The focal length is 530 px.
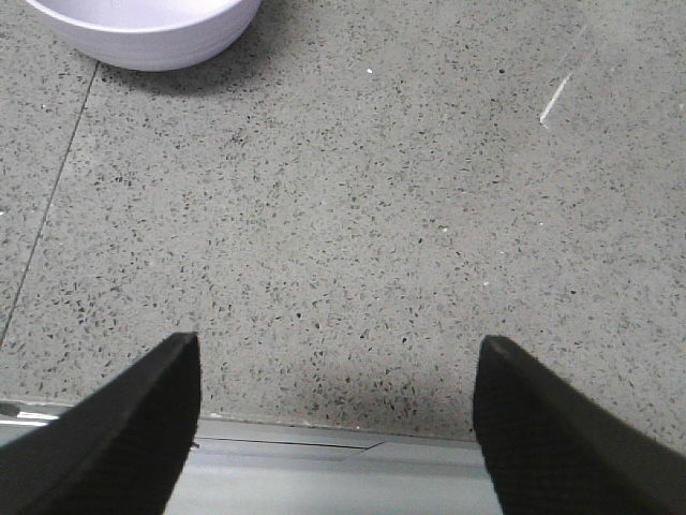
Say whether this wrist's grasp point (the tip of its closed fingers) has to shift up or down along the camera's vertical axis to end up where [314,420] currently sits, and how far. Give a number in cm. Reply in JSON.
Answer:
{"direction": "down", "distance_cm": 5.0}

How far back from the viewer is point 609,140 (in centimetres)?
32.1

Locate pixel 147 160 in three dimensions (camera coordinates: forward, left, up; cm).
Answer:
(28.4, 10.3, 4.3)

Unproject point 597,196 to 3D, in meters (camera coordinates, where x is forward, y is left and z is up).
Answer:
(0.302, -0.144, 0.025)

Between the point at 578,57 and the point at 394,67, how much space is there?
12.3 centimetres

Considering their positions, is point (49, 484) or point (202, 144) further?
point (202, 144)

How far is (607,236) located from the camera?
292 mm

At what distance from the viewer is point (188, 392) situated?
0.350 ft

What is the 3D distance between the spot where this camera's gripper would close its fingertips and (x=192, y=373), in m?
0.03

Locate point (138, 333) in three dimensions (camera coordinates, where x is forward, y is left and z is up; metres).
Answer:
(0.245, 0.093, -0.042)

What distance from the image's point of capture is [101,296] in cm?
25.1

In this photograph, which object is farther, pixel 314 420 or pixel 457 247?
pixel 457 247

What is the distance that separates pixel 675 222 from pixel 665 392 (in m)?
0.10

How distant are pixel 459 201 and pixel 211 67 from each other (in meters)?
0.16

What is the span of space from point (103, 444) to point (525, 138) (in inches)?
11.56

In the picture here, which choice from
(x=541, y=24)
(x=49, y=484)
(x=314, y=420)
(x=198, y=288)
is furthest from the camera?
(x=541, y=24)

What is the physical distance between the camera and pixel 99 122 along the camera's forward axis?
0.29 meters

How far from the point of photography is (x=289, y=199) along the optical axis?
11.15 inches

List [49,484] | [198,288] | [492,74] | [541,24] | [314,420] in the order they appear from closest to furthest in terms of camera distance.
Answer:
1. [49,484]
2. [314,420]
3. [198,288]
4. [492,74]
5. [541,24]

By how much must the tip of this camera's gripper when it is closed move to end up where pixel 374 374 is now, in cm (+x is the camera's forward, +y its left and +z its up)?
(12.7, -1.5, -3.2)

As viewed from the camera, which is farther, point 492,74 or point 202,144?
point 492,74

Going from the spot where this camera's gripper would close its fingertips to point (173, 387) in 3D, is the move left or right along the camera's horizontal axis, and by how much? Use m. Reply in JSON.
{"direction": "left", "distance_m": 0.031}

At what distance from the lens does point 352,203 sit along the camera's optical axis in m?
0.29

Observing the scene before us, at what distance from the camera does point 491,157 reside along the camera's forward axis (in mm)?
307

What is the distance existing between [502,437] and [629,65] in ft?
1.08

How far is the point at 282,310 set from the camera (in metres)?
0.26

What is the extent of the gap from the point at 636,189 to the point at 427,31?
16.0cm
